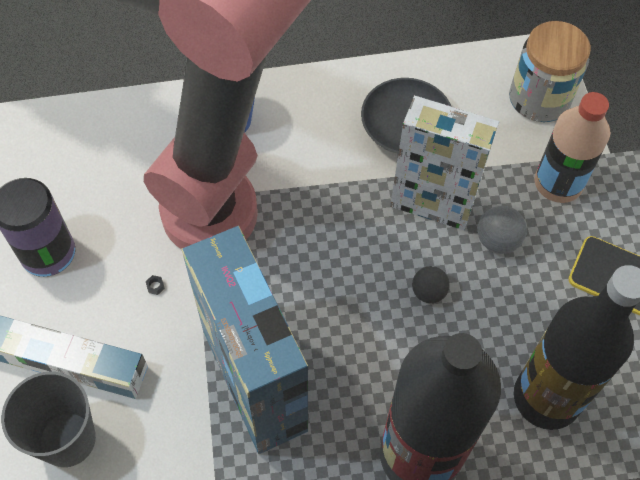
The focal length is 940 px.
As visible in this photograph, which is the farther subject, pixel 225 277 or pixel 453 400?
pixel 225 277

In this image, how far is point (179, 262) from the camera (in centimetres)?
111.0

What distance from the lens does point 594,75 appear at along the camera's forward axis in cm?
210.6

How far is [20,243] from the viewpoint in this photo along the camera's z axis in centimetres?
102.0

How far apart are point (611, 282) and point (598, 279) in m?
0.333

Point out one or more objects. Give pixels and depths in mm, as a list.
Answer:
- box (249,338): 842 mm
- bottle (574,149): 1052 mm

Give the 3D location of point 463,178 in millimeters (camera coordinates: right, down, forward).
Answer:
(159, -68, 1037)

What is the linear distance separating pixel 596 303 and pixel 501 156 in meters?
0.403

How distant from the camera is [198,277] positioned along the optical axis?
2.852 ft

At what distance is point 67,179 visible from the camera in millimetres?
1161

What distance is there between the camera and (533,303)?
1090 mm

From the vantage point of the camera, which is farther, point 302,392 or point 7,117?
point 7,117

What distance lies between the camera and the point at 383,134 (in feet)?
3.908

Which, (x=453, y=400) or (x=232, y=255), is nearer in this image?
(x=453, y=400)

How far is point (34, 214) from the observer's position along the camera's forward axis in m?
0.999

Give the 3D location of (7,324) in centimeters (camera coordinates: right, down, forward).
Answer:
(-34.2, 9.3, 102.7)

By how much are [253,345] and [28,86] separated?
1.435 meters

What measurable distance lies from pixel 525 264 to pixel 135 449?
495 millimetres
